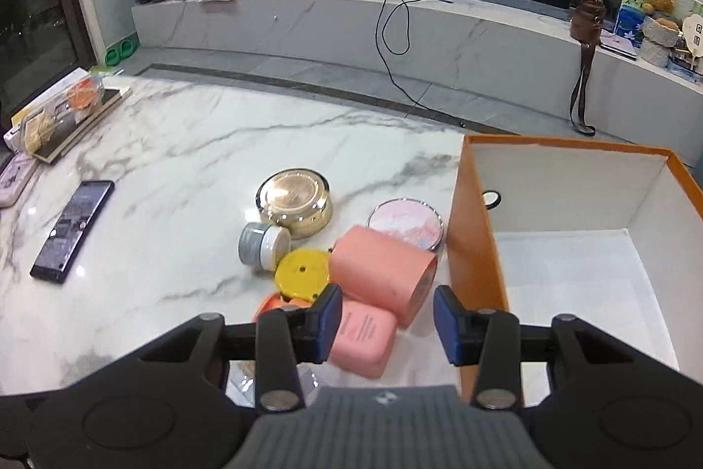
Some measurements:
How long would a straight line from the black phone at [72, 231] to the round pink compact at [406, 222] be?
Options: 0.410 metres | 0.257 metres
0.410 metres
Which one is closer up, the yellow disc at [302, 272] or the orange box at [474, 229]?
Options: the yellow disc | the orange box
the orange box
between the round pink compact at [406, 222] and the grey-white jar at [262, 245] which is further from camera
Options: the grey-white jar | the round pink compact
the round pink compact
